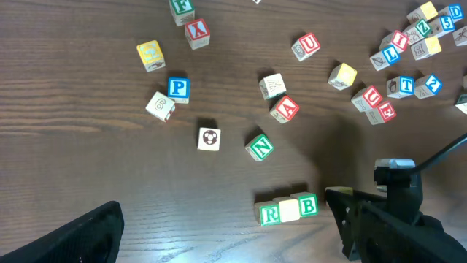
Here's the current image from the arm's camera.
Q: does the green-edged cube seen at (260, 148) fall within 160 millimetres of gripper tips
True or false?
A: false
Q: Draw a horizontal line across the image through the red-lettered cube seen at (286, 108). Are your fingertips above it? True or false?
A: false
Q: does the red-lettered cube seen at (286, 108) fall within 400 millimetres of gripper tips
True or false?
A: true
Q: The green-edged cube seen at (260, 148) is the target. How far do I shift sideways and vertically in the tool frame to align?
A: right 37 millimetres, then down 106 millimetres
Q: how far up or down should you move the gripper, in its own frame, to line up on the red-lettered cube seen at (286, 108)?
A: down 57 millimetres
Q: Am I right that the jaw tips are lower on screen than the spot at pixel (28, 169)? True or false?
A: true
